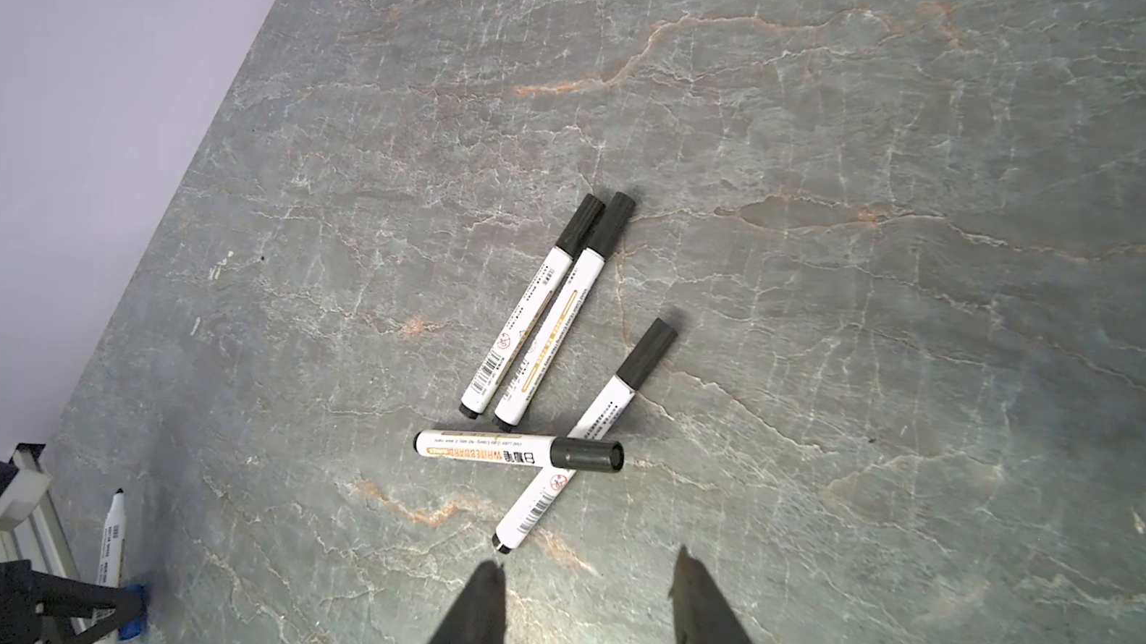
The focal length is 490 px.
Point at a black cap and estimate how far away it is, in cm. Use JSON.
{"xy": [591, 207], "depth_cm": 27.4}
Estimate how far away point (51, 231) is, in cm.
48.7
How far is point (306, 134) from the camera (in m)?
0.44
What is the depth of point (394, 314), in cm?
33.7
